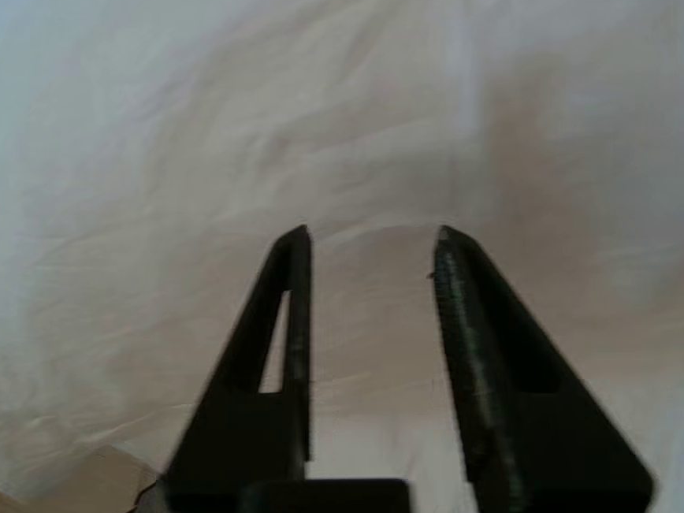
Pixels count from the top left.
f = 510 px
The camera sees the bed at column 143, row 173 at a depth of 18 centimeters.
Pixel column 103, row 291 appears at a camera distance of 21 centimeters.
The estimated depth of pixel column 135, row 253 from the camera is 19 centimeters.
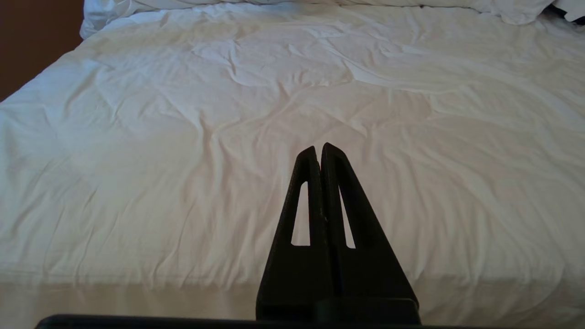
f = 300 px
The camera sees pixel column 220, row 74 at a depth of 75 centimeters.
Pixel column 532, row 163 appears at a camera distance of 48 centimeters.
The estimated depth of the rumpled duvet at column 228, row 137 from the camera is 55 centimeters.
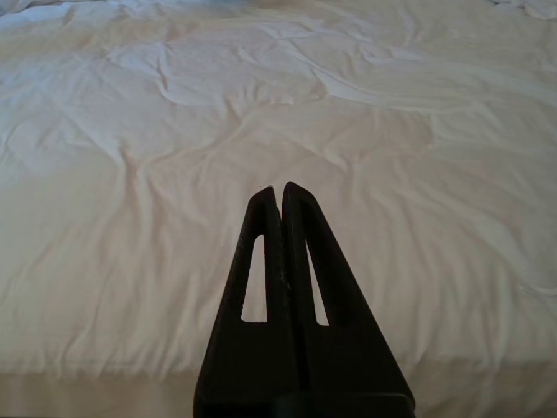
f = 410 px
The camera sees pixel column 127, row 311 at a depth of 40 centimeters.
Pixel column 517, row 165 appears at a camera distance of 58 centimeters.
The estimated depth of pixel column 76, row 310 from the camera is 40 centimeters.
